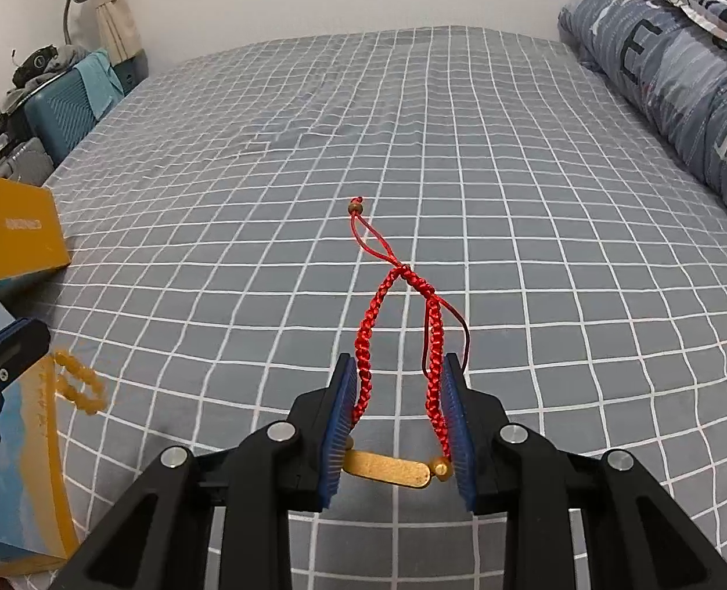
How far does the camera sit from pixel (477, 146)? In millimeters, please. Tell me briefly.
475 millimeters, roughly.
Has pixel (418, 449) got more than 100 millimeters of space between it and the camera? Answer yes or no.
Yes.
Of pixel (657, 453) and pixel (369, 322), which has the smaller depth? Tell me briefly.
Pixel (369, 322), I think.
